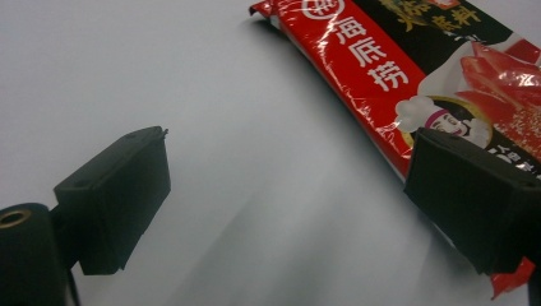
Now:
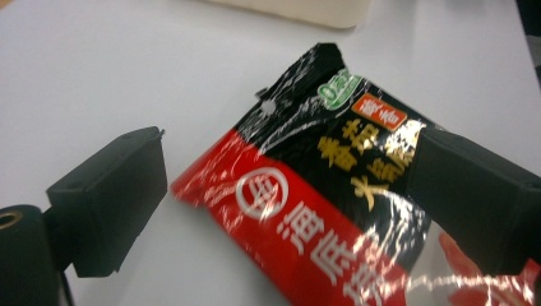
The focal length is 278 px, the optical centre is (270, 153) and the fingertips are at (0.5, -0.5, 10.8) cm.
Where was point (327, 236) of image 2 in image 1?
[366, 39]
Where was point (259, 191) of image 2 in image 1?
[321, 5]
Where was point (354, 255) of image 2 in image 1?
[384, 54]
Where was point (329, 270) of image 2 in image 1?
[361, 58]
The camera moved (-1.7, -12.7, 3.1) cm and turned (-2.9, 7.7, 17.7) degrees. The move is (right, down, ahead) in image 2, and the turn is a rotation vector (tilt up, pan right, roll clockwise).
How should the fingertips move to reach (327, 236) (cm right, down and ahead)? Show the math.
In image 1: (366, 39)
Lens distortion: small
Without the rotation = (366, 39) rotated by (2.9, -7.7, -17.7) degrees = (288, 8)
Disparity in y = 8 - 236 = -228 px
Pixels from centre = 8 - 153 = -145 px
Depth = (focal length * move down - pixels from centre * move ahead) / disparity = (278 * (-12.7) - (-145) * 3.1) / (-228) = (-3530.6 - (-449.5)) / (-228) = -3081.1 / (-228) = 13.5 cm
Right of the camera = (x - centre x) * depth / focal length = (327 - 270) * 13.5 / 278 = 2.8 cm
Down from the camera = (y - centre y) * depth / focal length = (236 - 153) * 13.5 / 278 = 4.0 cm
Offset = (right, down, depth) - fingertips = (2.8, 4.0, 13.5) - (0.5, -0.5, 10.8) = (2.3, 4.5, 2.7) cm
Between the fingers? no
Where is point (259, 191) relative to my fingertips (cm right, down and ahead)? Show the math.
In image 1: (321, 5)
Lens distortion: small
Without the rotation = (321, 5) rotated by (2.9, -7.7, -17.7) degrees = (234, -16)
Disparity in y = -16 - 191 = -207 px
Pixels from centre = -16 - 153 = -169 px
Depth = (focal length * move down - pixels from centre * move ahead) / disparity = (278 * (-12.7) - (-169) * 3.1) / (-207) = (-3530.6 - (-523.9)) / (-207) = -3006.7 / (-207) = 14.5 cm
Right of the camera = (x - centre x) * depth / focal length = (259 - 270) * 14.5 / 278 = -0.6 cm
Down from the camera = (y - centre y) * depth / focal length = (191 - 153) * 14.5 / 278 = 2.0 cm
Offset = (right, down, depth) - fingertips = (-0.6, 2.0, 14.5) - (0.5, -0.5, 10.8) = (-1.1, 2.5, 3.7) cm
Between the fingers? no
